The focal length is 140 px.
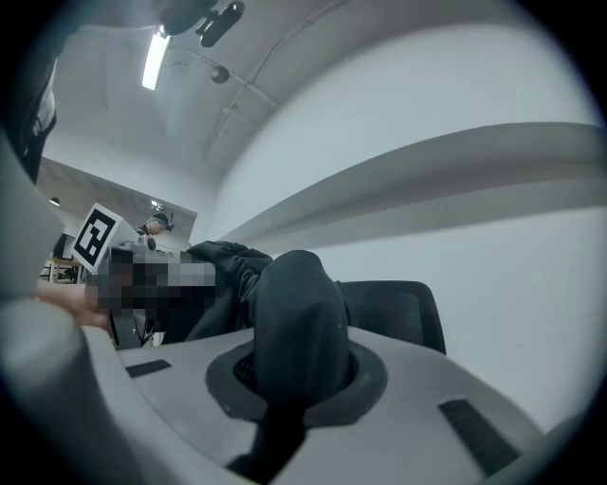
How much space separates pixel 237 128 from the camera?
149.2 cm

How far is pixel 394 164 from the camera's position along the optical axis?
11.32 inches

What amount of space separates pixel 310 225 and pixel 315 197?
14.0 centimetres

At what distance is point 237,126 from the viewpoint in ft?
4.815

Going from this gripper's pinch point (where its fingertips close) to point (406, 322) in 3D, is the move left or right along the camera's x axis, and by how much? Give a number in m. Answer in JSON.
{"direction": "right", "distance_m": 0.206}

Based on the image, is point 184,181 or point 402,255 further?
point 184,181

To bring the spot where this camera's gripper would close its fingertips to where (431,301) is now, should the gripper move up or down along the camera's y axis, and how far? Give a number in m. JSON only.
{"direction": "down", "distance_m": 0.046}

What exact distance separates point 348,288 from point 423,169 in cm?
36.9

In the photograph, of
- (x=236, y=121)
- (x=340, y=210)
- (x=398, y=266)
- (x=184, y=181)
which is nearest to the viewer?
(x=398, y=266)

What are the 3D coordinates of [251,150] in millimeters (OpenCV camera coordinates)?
(-479, -860, 1123)

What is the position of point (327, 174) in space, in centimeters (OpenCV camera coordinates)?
(6.4, -19.4, 37.2)

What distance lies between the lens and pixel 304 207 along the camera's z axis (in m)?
0.544

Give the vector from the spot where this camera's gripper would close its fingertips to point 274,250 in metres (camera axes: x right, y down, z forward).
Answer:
(-0.142, -0.023, 0.593)

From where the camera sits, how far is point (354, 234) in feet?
1.449

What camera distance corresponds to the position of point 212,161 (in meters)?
2.015

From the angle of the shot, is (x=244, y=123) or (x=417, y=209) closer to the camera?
(x=417, y=209)

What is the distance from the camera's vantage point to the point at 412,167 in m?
0.280

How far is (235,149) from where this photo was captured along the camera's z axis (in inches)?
71.86

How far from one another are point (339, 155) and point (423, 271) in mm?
373

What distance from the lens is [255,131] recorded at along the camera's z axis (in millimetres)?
1345

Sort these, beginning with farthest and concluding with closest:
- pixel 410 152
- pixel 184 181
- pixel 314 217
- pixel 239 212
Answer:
pixel 184 181, pixel 239 212, pixel 314 217, pixel 410 152

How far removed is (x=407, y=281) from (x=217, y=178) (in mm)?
2755

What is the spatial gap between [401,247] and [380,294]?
133 mm

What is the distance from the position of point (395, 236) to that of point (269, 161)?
0.711 metres

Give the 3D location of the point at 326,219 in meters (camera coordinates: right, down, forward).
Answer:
(0.084, -0.096, 0.536)

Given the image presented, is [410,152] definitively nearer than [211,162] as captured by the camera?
Yes

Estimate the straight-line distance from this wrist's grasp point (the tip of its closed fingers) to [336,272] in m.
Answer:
0.357
